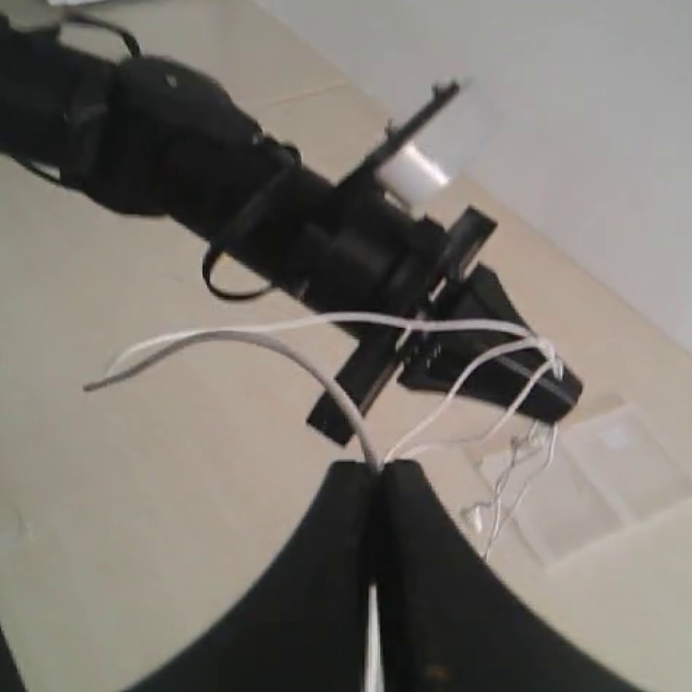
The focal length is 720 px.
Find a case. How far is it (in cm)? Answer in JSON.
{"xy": [621, 474], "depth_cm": 69.4}
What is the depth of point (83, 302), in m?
0.778
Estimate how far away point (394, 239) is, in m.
0.332
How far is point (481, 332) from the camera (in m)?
0.338
